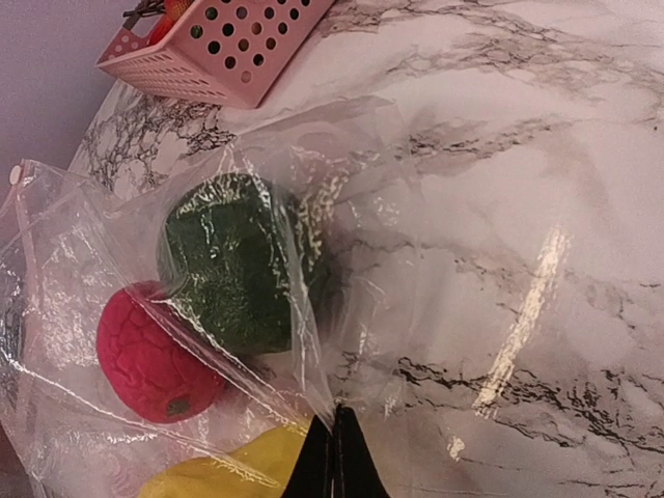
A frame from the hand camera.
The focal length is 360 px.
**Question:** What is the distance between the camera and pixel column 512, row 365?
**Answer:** ~10.5 centimetres

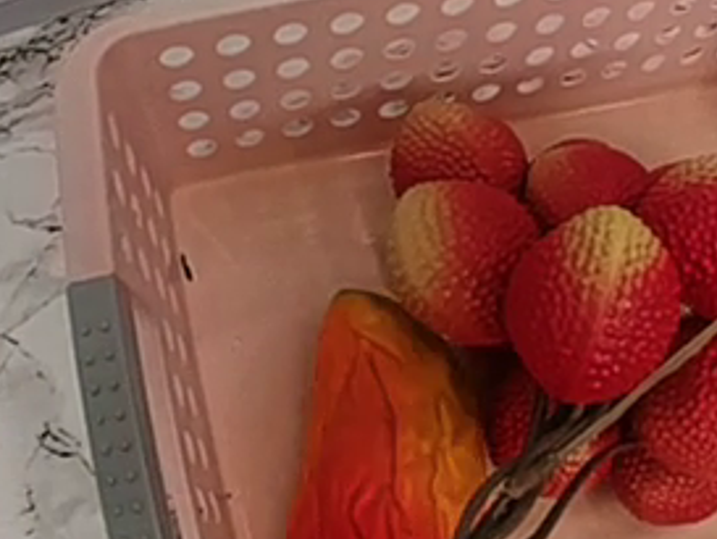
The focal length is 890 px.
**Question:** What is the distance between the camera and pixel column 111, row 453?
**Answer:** ~17.3 centimetres

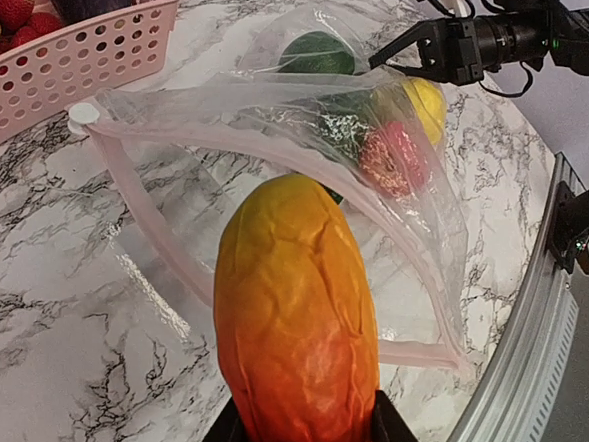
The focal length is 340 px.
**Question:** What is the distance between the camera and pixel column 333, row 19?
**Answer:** ~41.0 centimetres

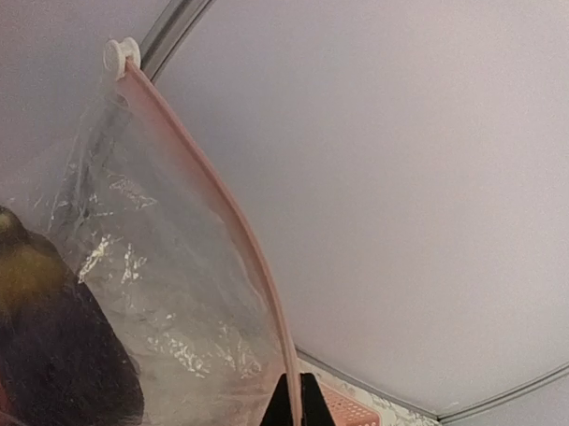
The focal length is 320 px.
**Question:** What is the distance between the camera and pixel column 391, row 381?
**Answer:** ~66.6 centimetres

